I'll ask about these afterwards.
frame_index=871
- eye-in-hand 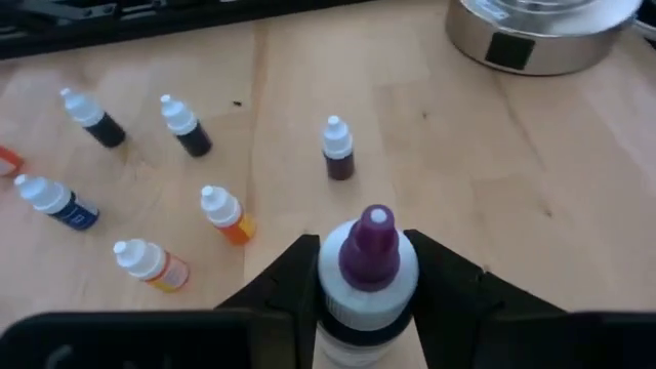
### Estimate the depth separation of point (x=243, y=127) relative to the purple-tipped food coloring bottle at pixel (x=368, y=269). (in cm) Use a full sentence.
With the purple-tipped food coloring bottle at pixel (x=368, y=269) set to zero depth, point (x=243, y=127) sits at 17.1 centimetres.

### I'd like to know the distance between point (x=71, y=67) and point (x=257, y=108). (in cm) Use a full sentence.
Taking depth into account, point (x=71, y=67) and point (x=257, y=108) are 20.6 centimetres apart.

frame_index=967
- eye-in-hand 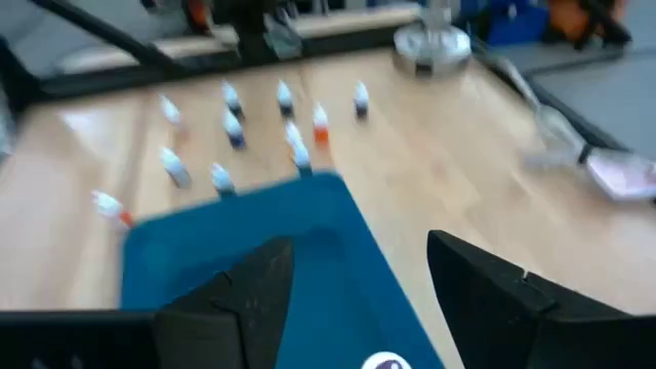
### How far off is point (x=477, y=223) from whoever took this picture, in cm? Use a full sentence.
From where the picture was taken, point (x=477, y=223) is about 33.7 centimetres away.

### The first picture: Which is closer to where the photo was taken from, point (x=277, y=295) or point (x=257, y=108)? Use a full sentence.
Checking point (x=277, y=295) against point (x=257, y=108), the one with less depth is point (x=277, y=295).

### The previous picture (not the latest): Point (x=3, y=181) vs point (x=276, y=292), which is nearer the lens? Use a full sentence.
Weighing point (x=3, y=181) against point (x=276, y=292) for camera distance, the nearer is point (x=276, y=292).

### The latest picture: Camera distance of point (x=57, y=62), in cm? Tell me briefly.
In camera coordinates, point (x=57, y=62) has a depth of 59.9 centimetres.

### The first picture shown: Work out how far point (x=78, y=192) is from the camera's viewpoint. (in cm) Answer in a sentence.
The distance from the camera to point (x=78, y=192) comes out to 23.7 centimetres.

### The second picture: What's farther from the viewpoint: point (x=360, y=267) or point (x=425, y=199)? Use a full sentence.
Between point (x=425, y=199) and point (x=360, y=267), the one that lies farther from the camera is point (x=425, y=199).

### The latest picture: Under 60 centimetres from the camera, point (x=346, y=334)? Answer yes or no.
Yes.

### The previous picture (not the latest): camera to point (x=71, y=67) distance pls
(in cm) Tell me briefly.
In camera coordinates, point (x=71, y=67) has a depth of 31.5 centimetres.

